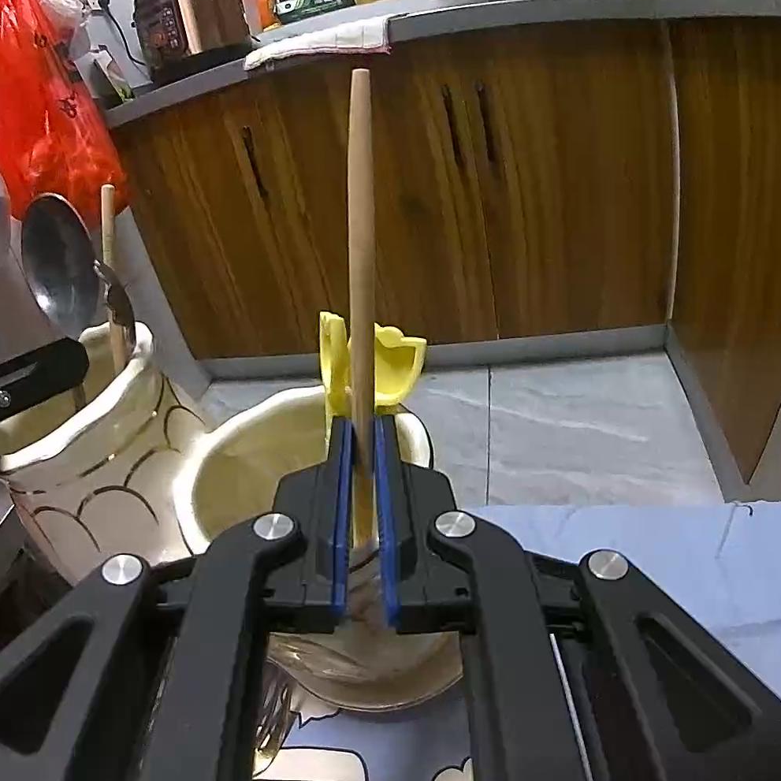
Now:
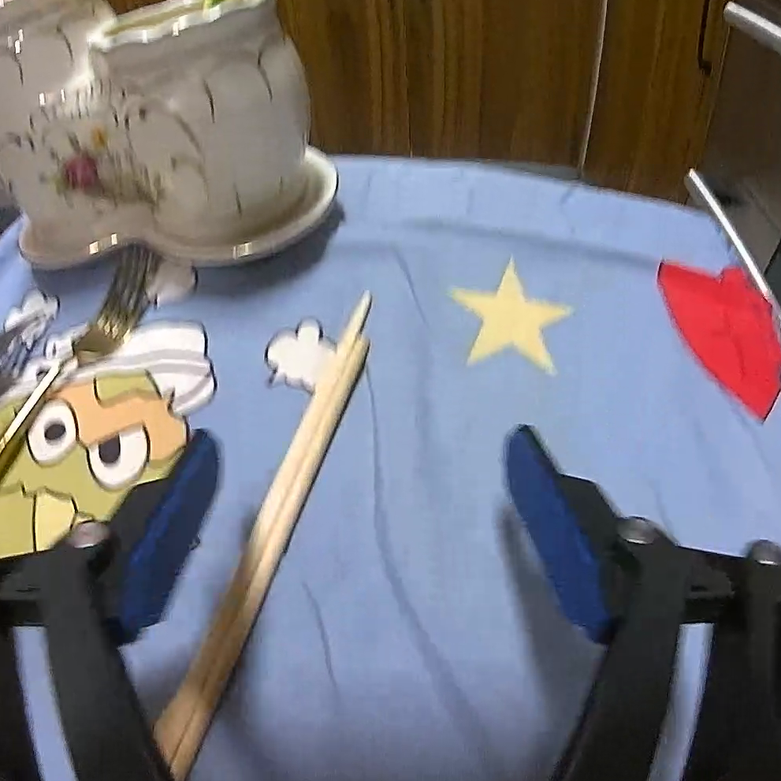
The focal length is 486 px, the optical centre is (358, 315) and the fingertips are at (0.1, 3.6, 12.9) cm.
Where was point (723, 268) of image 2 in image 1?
out of view
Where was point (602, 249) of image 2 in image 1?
[764, 621]
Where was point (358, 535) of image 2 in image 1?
out of view
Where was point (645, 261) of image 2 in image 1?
out of view
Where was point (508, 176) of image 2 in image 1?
[660, 512]
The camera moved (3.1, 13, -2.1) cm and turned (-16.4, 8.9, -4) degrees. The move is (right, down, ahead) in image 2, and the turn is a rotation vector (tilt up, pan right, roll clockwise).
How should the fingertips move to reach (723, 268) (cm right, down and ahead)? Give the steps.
Same point in image 1: out of view, so can't triangulate
Estimated depth ~ 19.5 cm
Right of the camera ~ 18.6 cm
Down from the camera ~ -2.4 cm
Offset = (right, down, depth) - fingertips = (18.6, -2.4, 19.5) - (0.1, 3.6, 12.9) = (18.5, -6.0, 6.6) cm
Between the fingers? no
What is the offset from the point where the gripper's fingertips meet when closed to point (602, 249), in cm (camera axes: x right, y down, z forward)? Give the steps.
Same point in image 1: (764, 621)
Lens distortion: too large to triangulate
Estimated depth ~ 20.7 cm
Right of the camera ~ 11.5 cm
Down from the camera ~ -3.1 cm
Offset = (right, down, depth) - fingertips = (11.5, -3.1, 20.7) - (0.1, 3.6, 12.9) = (11.4, -6.7, 7.8) cm
Between the fingers? no
